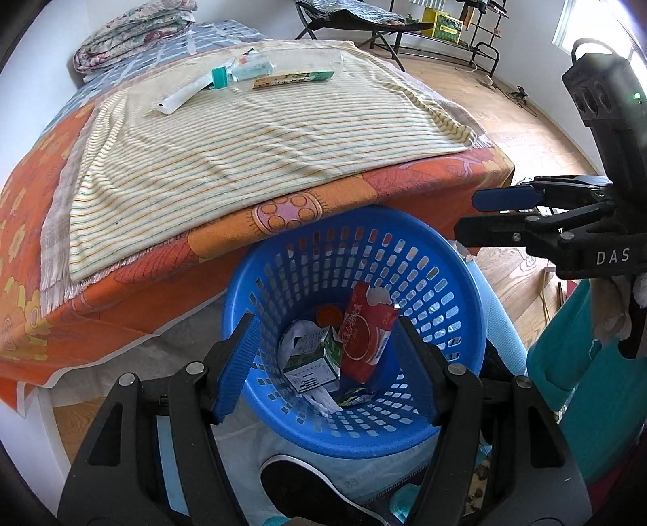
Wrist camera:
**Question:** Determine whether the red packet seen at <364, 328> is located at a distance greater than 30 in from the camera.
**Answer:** no

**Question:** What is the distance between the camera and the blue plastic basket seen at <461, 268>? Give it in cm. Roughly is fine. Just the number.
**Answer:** 24

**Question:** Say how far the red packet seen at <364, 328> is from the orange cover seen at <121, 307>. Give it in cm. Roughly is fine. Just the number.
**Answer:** 33

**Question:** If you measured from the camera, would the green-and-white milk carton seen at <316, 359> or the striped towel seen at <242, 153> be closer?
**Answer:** striped towel

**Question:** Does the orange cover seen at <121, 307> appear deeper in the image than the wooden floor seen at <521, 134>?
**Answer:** no

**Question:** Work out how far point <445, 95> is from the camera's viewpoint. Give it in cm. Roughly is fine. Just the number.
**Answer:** 111

